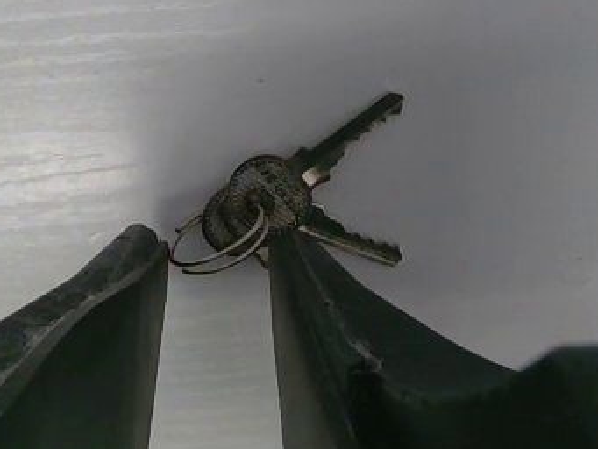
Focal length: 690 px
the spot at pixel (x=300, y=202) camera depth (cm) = 16
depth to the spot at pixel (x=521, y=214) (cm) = 16
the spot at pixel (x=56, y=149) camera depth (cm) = 15
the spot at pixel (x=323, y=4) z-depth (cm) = 14
